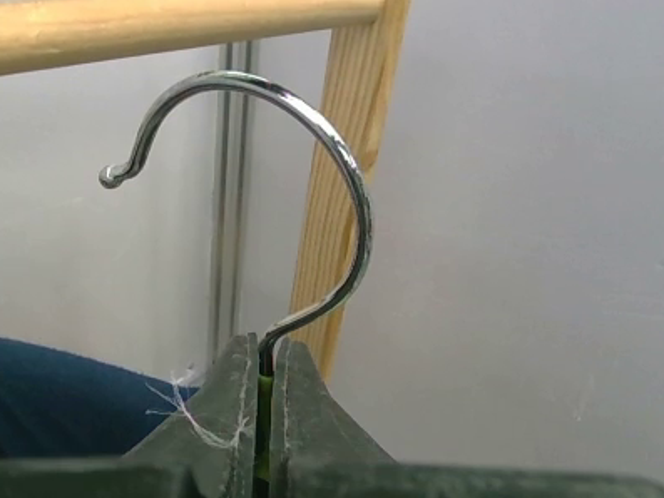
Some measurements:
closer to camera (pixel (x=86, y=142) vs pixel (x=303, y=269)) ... pixel (x=303, y=269)
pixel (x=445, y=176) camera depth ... 62.0 centimeters
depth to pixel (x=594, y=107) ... 52.5 centimeters
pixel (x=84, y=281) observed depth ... 66.9 centimeters
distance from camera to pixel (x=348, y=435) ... 9.1 centimeters
